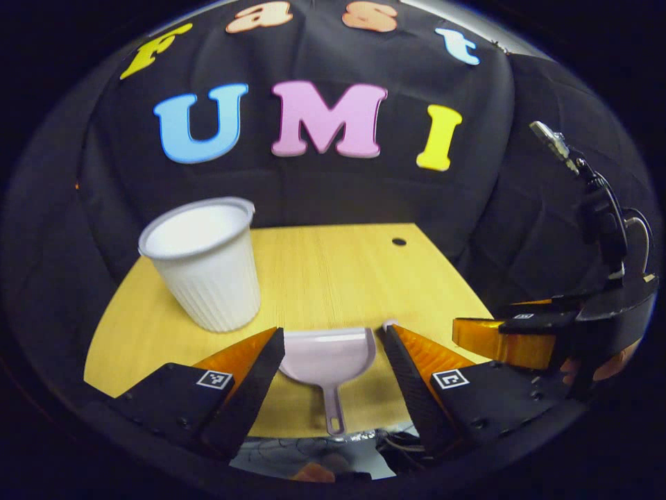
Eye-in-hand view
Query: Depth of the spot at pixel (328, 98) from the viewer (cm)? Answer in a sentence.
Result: The camera is 34.4 cm from the spot at pixel (328, 98).
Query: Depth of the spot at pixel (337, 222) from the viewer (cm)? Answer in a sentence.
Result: The camera is 61.2 cm from the spot at pixel (337, 222).
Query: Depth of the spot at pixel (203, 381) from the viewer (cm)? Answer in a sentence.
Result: The camera is 6.3 cm from the spot at pixel (203, 381).
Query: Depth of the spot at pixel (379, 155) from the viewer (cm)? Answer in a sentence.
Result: The camera is 45.7 cm from the spot at pixel (379, 155).
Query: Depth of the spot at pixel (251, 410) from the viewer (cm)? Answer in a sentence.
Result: The camera is 7.0 cm from the spot at pixel (251, 410).
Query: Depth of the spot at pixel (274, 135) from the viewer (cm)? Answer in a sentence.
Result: The camera is 40.0 cm from the spot at pixel (274, 135).
